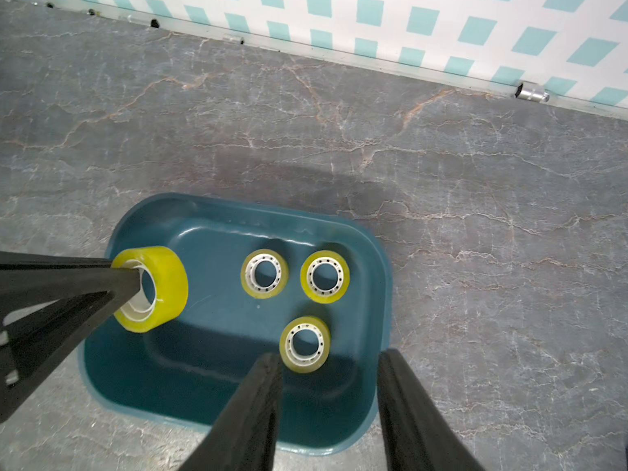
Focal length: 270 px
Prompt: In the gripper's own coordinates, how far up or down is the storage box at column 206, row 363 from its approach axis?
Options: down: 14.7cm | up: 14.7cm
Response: down: 14.7cm

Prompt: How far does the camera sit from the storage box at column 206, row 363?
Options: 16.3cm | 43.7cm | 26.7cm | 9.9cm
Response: 26.7cm

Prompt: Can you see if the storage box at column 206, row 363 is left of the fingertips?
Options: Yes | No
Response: Yes

